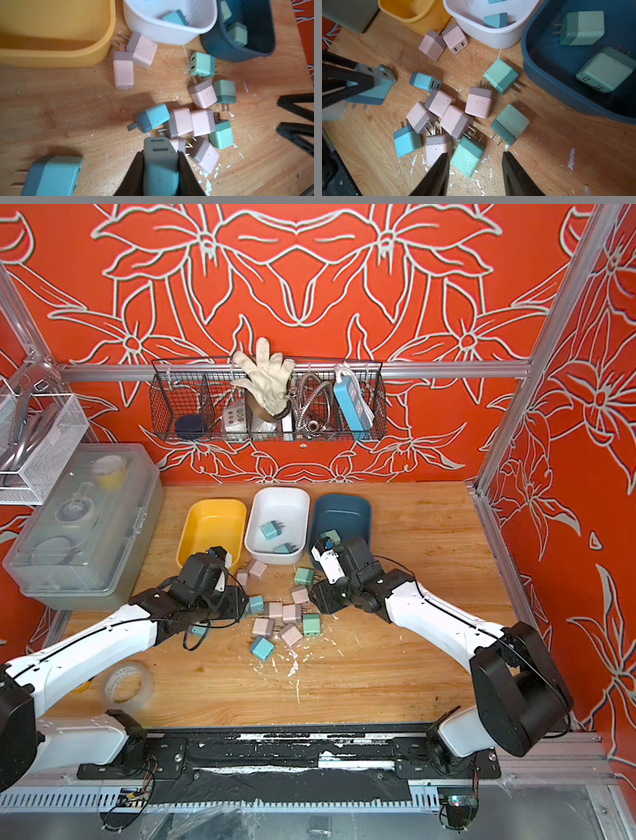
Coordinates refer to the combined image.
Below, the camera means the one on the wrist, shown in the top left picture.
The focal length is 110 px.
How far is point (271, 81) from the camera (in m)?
0.329
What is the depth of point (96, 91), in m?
0.171
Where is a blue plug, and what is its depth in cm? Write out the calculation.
Position in the image: (159, 171)
Endpoints: (144, 166), (177, 166)
Size in pixels = 177 - 144 = 33 px
Actual size ≈ 2.3 cm
Depth = focal length · actual size / size in pixels = 110 · 2.3 / 33 = 7.7 cm
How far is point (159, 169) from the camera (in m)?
0.072
